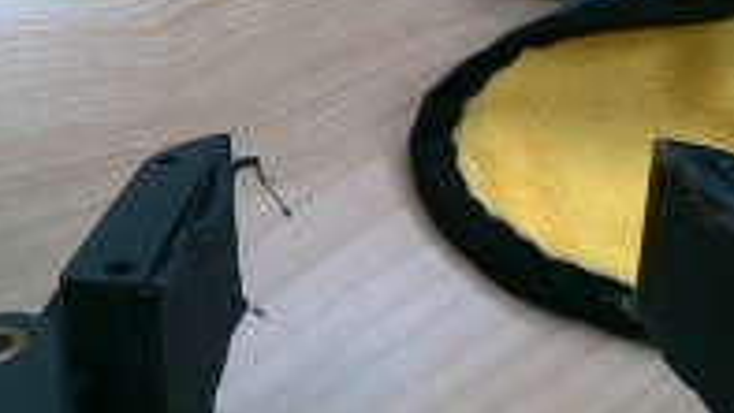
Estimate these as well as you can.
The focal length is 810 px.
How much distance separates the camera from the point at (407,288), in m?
0.150 m
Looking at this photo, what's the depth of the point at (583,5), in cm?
16.4 cm
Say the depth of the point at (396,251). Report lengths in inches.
6.1 in
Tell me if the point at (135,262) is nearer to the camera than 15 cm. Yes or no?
yes
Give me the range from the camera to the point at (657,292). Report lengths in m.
0.096 m
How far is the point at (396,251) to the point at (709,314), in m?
0.076 m
